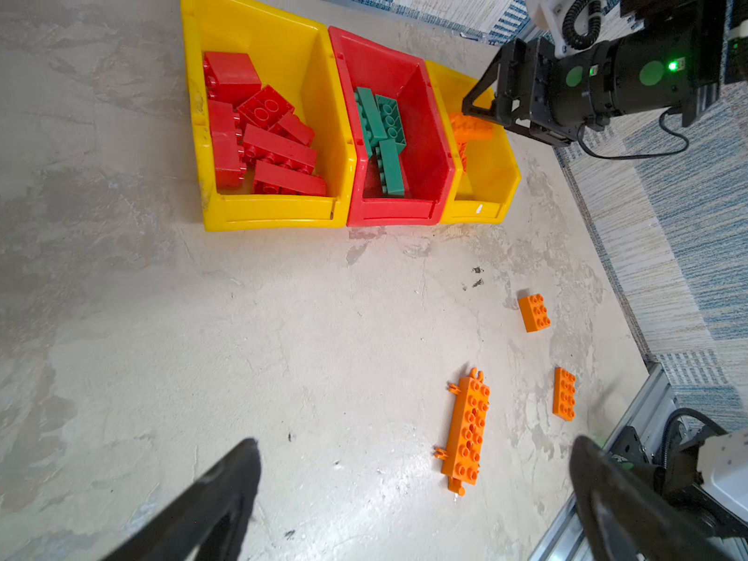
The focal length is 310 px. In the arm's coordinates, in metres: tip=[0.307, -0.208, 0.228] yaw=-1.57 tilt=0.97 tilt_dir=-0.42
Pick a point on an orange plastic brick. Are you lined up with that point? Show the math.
Orange plastic brick: pixel (471, 407)
Going straight down, the gripper lands at: (277, 424)
Offset right in the picture ≈ 0.197 m
Offset up in the picture ≈ 0.012 m
Picture right, in the arm's axes = (cos(yaw), sin(yaw)) = (cos(-1.57), sin(-1.57)) = (0.001, -1.000)
Picture up, in the arm's axes = (-sin(yaw), cos(yaw)) = (1.000, 0.001)
Move = offset right × picture right + offset up × picture up = 0.197 × (0.001, -1.000) + 0.012 × (1.000, 0.001) = (0.012, -0.197) m
Goal = tip + move = (0.307, -0.208) + (0.012, -0.197) = (0.319, -0.405) m
Length of the move = √(0.012² + (-0.197)²) = 0.197 m
Lined up (within 0.02 m)? 0.197 ≥ 0.02, so no
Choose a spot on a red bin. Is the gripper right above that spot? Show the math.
Red bin: pixel (374, 67)
Going straight down, the gripper lands at: (277, 424)
Offset right in the picture ≈ 0.038 m
Offset up in the picture ≈ 0.348 m
Picture right, in the arm's axes = (cos(yaw), sin(yaw)) = (cos(-1.57), sin(-1.57)) = (0.001, -1.000)
Picture up, in the arm's axes = (-sin(yaw), cos(yaw)) = (1.000, 0.001)
Move = offset right × picture right + offset up × picture up = 0.038 × (0.001, -1.000) + 0.348 × (1.000, 0.001) = (0.348, -0.038) m
Goal = tip + move = (0.307, -0.208) + (0.348, -0.038) = (0.655, -0.246) m
Length of the move = √(0.348² + (-0.038)²) = 0.350 m
Lined up (within 0.02 m)? 0.350 ≥ 0.02, so no
